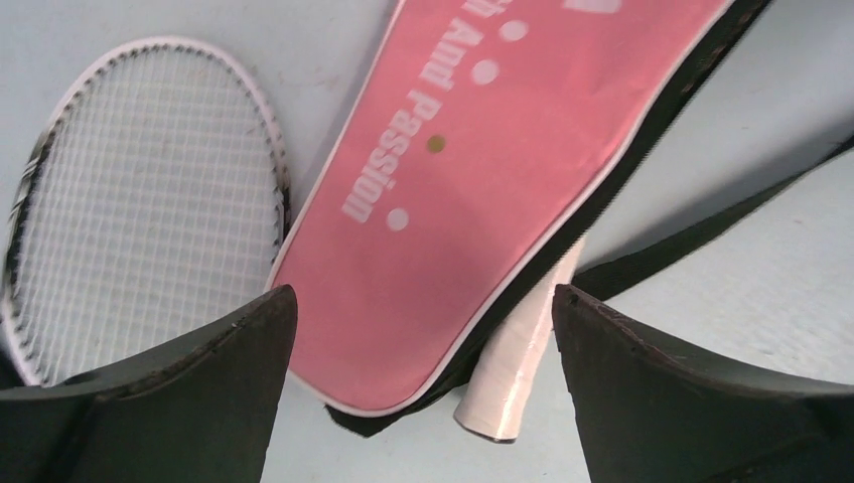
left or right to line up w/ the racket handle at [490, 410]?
right
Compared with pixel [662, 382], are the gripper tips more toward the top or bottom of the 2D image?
top
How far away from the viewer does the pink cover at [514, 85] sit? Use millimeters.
192 millimetres
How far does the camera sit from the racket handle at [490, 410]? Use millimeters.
191 millimetres
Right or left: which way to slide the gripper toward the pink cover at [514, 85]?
right
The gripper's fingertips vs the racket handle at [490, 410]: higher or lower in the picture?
higher
